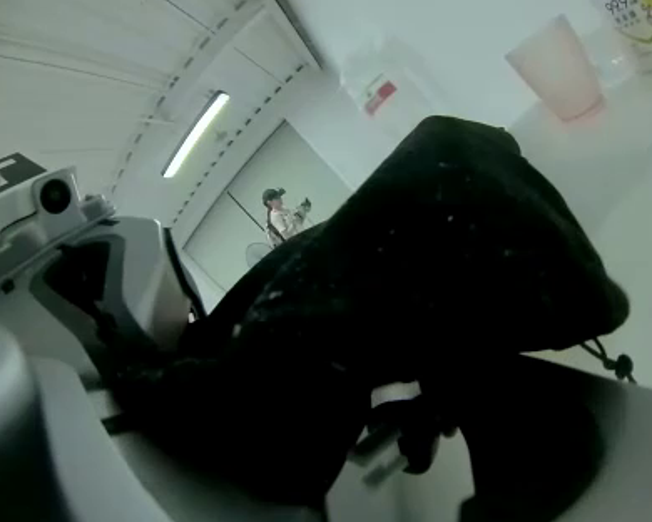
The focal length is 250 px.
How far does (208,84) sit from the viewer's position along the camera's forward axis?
8.210 ft

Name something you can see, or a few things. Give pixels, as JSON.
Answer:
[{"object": "drawstring knot", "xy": [617, 365]}]

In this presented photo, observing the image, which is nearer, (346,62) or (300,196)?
(346,62)

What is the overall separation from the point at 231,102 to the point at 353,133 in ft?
5.882

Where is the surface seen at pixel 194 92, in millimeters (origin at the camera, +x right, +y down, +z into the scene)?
(-1578, -1749, 2465)

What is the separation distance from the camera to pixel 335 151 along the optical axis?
3707 mm

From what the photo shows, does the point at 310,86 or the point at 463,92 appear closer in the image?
the point at 463,92

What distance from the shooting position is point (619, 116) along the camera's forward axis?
9.2 cm

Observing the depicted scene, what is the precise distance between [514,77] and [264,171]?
4.324 meters

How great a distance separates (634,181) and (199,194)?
5.378m

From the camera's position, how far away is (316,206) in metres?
4.182

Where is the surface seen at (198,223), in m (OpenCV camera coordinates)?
(-2.514, -0.661, 4.976)

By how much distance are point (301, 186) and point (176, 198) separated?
2210 millimetres

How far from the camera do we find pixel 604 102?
0.369ft

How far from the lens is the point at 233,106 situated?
323.3 centimetres

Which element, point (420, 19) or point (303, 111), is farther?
point (303, 111)

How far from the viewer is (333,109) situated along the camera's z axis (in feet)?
11.450

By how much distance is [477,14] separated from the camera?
0.978ft
